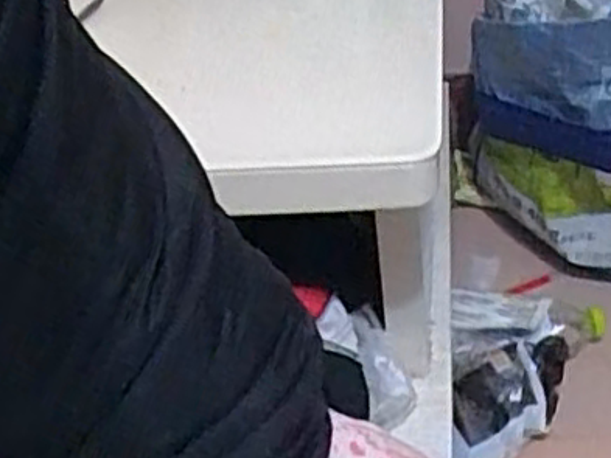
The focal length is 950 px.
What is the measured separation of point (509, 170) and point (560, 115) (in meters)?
0.162

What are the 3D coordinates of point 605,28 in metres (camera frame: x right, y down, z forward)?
(0.289, -0.192, 0.872)

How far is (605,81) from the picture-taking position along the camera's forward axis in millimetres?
877

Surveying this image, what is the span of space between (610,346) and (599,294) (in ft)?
0.256

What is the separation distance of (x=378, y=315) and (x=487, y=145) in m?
0.363

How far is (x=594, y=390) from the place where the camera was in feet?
3.244

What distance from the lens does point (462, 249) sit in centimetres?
122.2

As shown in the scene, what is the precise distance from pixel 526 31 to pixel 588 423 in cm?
40.1

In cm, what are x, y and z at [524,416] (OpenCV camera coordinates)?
(21.5, 18.2, 93.2)

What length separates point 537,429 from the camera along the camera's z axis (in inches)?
36.78

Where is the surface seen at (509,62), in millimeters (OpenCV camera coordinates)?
(218, -178, 987)

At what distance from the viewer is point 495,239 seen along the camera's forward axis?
1.196 metres

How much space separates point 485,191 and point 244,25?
0.460 metres

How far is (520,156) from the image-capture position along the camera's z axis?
3.518 feet

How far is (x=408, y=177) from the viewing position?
593 mm

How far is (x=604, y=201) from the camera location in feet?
3.387

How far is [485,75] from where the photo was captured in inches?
41.68
